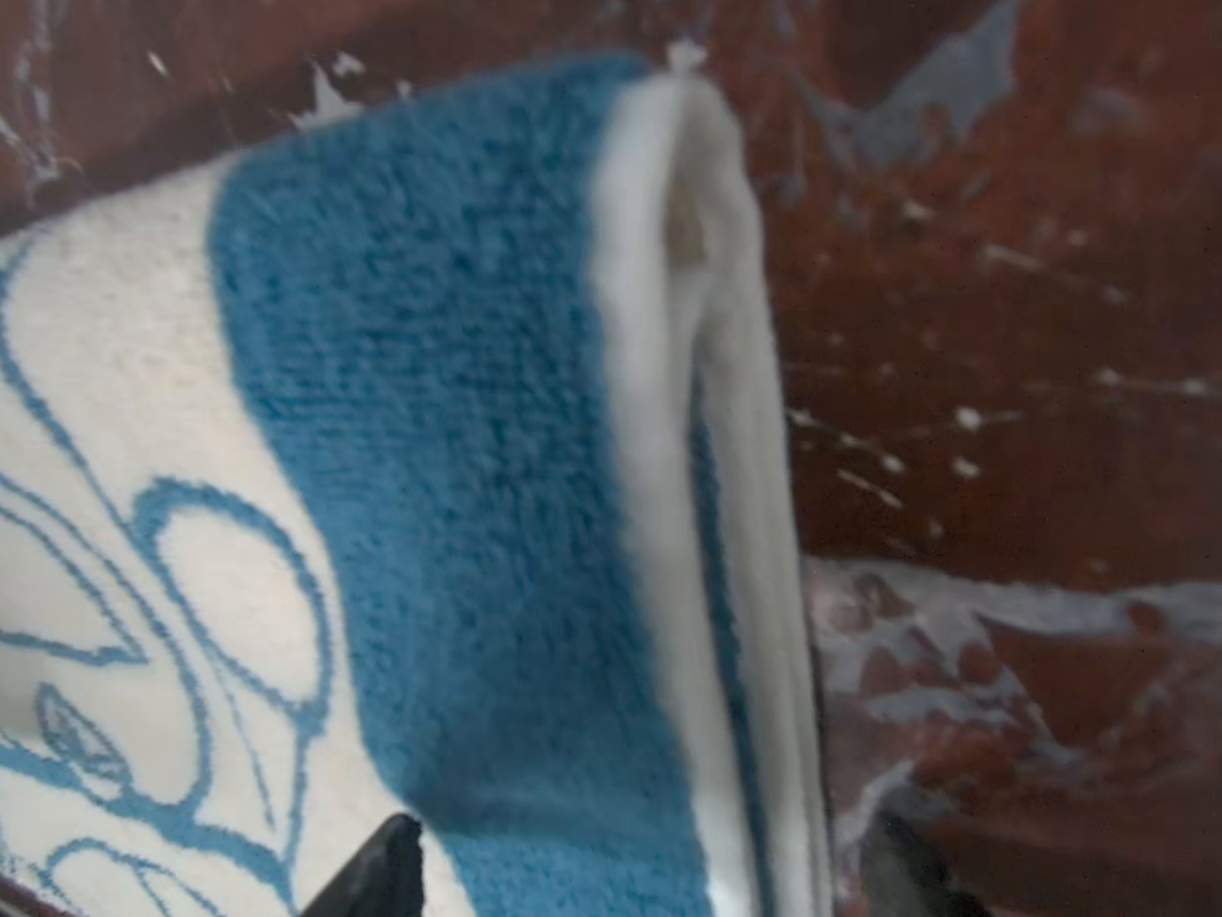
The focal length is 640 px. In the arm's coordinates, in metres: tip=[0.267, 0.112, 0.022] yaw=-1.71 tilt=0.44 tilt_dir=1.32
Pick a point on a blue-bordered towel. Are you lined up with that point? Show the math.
Blue-bordered towel: pixel (272, 514)
Spot straight below the gripper: (628, 845)
Offset right in the picture ~ -0.050 m
Offset up in the picture ~ 0.046 m
Picture right, in the arm's axes = (cos(yaw), sin(yaw)) = (cos(-1.71), sin(-1.71)) = (-0.139, -0.990)
Picture up, in the arm's axes = (-sin(yaw), cos(yaw)) = (0.990, -0.139)
Move = offset right * picture right + offset up * picture up = -0.050 * (-0.139, -0.990) + 0.046 * (0.990, -0.139) = (0.052, 0.043) m
Target = tip + move = (0.267, 0.112) + (0.052, 0.043) = (0.319, 0.155) m
Length of the move = sqrt(0.052**2 + 0.043**2) = 0.067 m
Lined up (within 0.02 m)? 0.067 >= 0.02, so no
